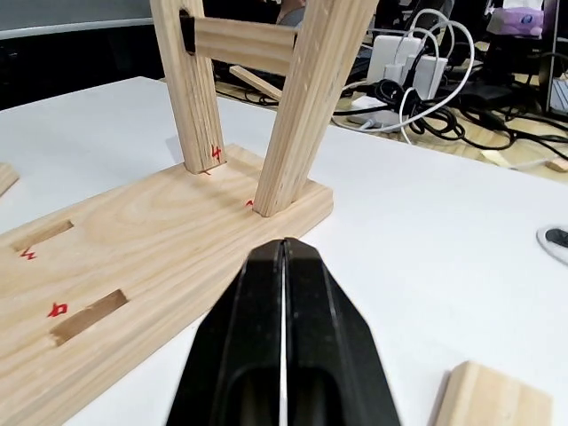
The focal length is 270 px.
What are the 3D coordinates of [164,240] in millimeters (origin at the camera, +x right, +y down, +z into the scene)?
(-81, 8, 182)

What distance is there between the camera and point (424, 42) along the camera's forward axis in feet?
1.399

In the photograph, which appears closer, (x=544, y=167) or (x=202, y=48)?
(x=202, y=48)

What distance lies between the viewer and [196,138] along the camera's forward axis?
24.0 cm

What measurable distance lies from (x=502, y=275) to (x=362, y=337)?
0.194 metres

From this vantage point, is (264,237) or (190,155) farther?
(190,155)

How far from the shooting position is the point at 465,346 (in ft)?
0.512

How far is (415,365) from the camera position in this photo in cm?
14.8

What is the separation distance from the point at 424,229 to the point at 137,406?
23.4cm

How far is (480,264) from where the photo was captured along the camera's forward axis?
20.3 centimetres

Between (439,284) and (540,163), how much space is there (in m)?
0.297

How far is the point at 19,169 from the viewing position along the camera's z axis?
0.963ft

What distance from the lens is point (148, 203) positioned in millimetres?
214

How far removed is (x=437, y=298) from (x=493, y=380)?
0.206 ft

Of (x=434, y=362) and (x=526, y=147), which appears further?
(x=526, y=147)

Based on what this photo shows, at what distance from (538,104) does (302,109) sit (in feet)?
2.073

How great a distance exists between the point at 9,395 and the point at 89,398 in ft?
0.104

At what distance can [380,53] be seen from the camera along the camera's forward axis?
0.480 meters

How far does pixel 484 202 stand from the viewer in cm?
26.2

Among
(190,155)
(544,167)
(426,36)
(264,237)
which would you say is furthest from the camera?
(426,36)

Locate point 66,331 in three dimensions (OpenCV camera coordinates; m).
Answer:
(-0.108, 0.051, 0.133)

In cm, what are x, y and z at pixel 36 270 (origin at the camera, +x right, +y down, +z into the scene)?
(-14.9, 2.5, 16.1)

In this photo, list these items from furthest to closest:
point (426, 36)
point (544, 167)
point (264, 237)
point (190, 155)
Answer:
1. point (426, 36)
2. point (544, 167)
3. point (190, 155)
4. point (264, 237)
